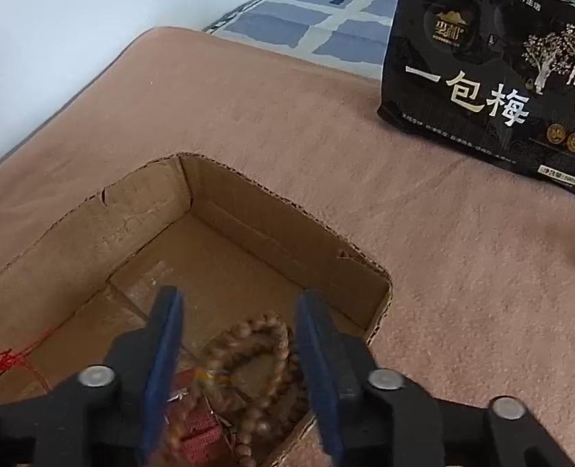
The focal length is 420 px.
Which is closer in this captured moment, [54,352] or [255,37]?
[54,352]

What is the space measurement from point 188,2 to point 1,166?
12.99 inches

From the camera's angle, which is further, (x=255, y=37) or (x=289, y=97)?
(x=255, y=37)

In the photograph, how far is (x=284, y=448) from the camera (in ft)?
0.524

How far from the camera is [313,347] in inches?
4.02

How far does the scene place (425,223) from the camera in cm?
30.5

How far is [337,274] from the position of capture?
0.237 meters

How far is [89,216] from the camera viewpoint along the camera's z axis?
238mm

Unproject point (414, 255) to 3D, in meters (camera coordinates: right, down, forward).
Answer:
(0.089, 0.017, 0.288)

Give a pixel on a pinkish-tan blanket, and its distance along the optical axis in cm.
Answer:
(471,258), 28.5 cm

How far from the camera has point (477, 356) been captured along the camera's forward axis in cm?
24.1

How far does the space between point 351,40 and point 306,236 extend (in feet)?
1.174

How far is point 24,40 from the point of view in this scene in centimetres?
31.9

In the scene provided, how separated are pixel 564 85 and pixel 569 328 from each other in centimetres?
18.6

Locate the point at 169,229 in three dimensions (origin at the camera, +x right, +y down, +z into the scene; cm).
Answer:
(-8.4, -0.2, 29.3)

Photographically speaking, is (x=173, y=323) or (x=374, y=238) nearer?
(x=173, y=323)

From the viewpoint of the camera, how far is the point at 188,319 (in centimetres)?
25.3

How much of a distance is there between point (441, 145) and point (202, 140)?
8.42 inches
